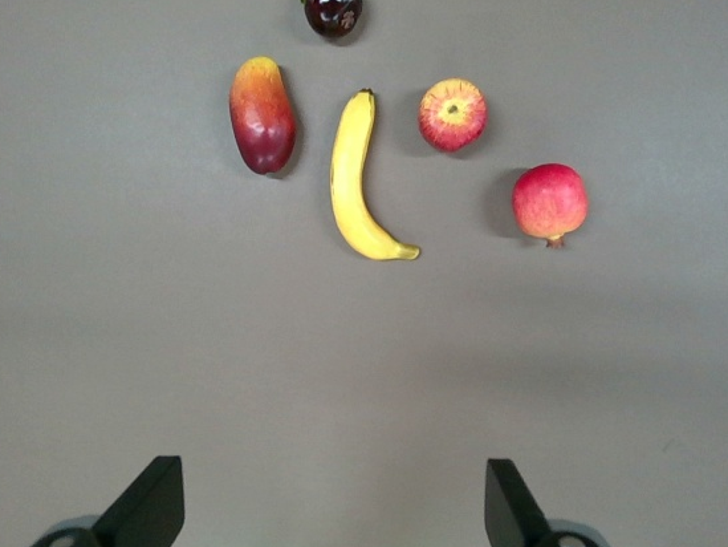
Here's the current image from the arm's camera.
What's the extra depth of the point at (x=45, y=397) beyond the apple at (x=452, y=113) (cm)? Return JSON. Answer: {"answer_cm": 14.4}
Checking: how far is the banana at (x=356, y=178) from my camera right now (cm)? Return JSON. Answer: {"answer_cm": 56.3}
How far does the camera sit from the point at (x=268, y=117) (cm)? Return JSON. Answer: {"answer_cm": 54.2}
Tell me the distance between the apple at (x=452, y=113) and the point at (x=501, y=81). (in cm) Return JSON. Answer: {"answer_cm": 9.7}
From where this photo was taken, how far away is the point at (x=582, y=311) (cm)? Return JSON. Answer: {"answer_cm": 59.7}
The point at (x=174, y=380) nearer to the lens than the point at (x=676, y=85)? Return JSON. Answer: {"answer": false}
